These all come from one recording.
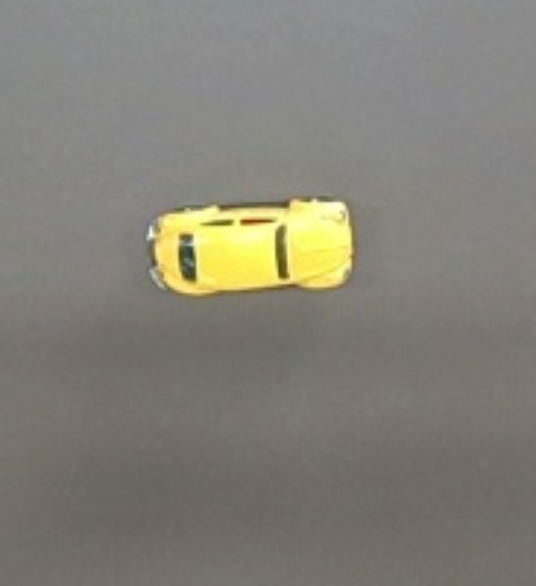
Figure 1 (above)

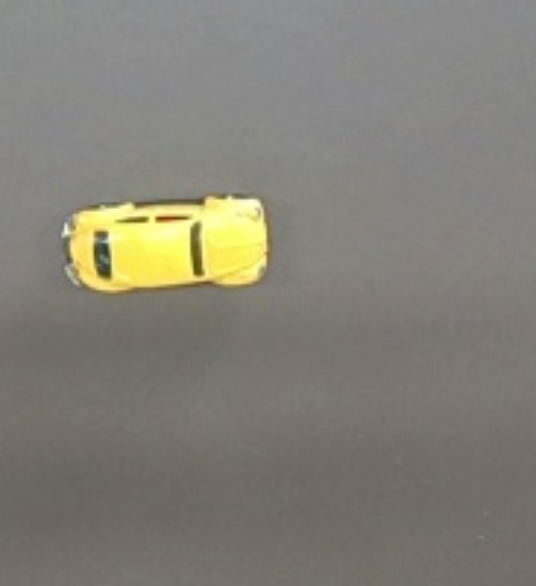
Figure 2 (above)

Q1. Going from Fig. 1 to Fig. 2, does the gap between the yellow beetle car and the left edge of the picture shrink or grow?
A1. shrink

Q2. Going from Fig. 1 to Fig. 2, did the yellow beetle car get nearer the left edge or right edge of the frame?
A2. left edge

